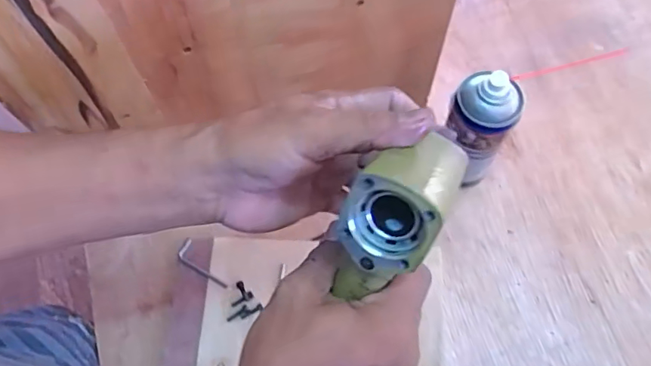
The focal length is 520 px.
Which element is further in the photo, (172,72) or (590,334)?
(590,334)

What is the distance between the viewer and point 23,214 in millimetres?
283

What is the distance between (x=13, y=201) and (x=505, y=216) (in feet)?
1.582

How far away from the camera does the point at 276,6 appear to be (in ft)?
1.297

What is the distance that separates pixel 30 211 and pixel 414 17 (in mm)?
344

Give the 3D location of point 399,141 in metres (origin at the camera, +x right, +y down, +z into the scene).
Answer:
(0.037, -0.021, 0.260)

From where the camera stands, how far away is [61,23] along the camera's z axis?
342 mm

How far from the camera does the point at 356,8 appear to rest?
0.426 m

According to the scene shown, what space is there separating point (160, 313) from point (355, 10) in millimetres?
369

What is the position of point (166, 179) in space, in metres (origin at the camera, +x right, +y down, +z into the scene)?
(-0.086, -0.002, 0.281)

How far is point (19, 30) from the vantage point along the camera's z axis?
33.5 centimetres

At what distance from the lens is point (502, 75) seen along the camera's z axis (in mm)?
469

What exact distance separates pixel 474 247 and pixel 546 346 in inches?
4.84

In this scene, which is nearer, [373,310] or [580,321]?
[373,310]

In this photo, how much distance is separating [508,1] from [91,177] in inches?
25.20

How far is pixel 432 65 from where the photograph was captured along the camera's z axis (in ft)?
1.753

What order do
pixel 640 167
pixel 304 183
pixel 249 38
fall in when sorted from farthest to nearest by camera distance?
pixel 640 167, pixel 249 38, pixel 304 183

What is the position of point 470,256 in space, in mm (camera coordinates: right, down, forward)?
(160, 81, 572)

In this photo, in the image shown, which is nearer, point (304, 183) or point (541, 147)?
point (304, 183)

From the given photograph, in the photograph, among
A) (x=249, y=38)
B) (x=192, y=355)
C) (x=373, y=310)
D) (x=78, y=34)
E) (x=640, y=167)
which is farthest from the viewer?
(x=640, y=167)

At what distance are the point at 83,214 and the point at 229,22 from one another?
0.185 meters

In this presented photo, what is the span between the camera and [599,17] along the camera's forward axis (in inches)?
27.48

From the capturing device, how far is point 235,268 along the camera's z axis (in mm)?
560
